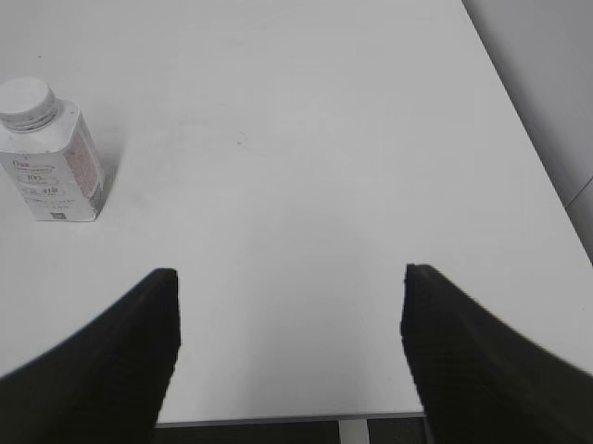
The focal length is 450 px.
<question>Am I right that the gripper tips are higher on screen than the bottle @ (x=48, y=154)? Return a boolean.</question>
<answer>False.</answer>
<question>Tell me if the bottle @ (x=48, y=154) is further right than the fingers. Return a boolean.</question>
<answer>false</answer>
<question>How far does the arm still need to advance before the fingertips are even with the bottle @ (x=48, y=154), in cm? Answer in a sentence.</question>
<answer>Measured along the approach axis, the fingertips are short of the bottle @ (x=48, y=154) by 22.4 cm.</answer>
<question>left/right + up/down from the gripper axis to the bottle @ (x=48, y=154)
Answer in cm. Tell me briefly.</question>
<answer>Go 17.5 cm left and 3.1 cm down.</answer>
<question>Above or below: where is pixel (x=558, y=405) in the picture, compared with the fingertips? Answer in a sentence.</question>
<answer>Pixel (x=558, y=405) appears below the fingertips in the picture.</answer>
